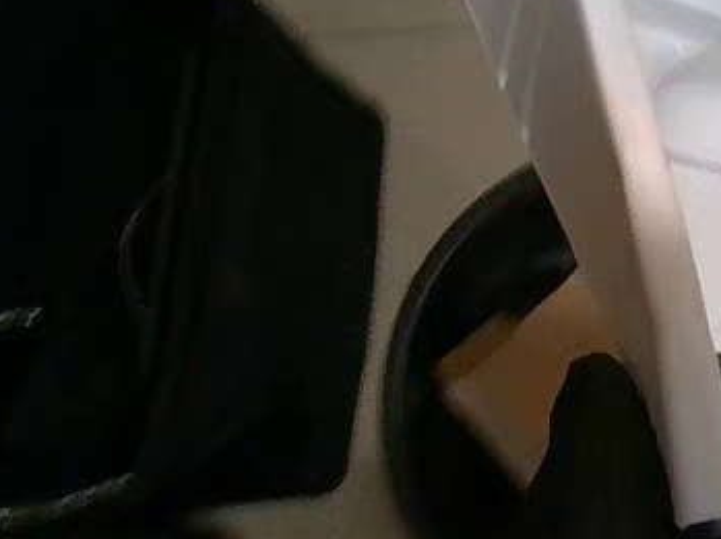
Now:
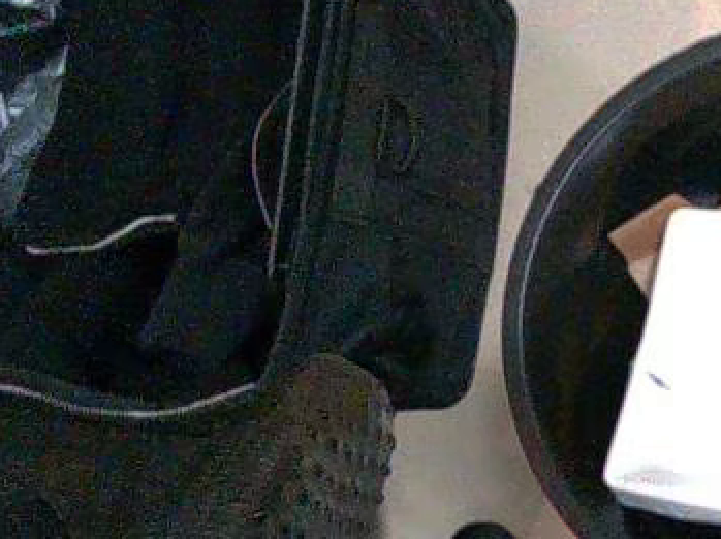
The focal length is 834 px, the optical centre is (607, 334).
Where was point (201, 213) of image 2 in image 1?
[67, 308]
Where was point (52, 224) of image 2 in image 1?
out of view
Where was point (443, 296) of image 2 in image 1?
[318, 386]
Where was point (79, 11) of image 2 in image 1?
out of view
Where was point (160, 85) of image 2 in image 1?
[22, 187]
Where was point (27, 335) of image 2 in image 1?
out of view
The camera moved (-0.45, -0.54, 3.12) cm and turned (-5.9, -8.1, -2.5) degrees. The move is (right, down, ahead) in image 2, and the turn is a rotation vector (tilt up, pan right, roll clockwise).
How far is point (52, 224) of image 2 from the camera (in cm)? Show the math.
Same point in image 1: out of view, so can't triangulate
Estimated depth: about 48.3 cm
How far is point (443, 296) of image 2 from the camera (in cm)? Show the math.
Same point in image 1: (318, 386)
Lens distortion: small
Without the rotation = (318, 386) rotated by (5.9, 8.1, 2.5) degrees = (445, 290)
Shift in y = 290 - 296 = -6 px, too small to triangulate
Estimated depth: about 54.0 cm
